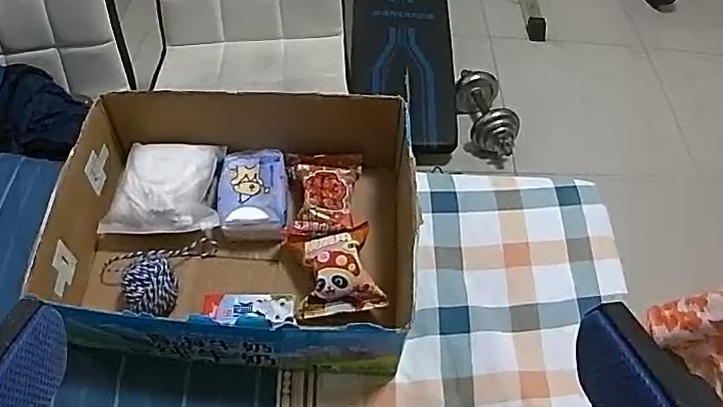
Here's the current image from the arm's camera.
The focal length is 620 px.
Which way along the image's horizontal axis does the open cardboard box at 68,210 need to go to meet the blue tissue pack? Pick left or right.
(A) left
(B) right
B
Does the white soft bag at 163,201 need moving right or left to be centred horizontally in the frame?
(A) left
(B) right
B
Looking at this image, is the blue tissue pack too wide for a gripper whose fingers open to 3.9 cm?
(A) No
(B) Yes
B
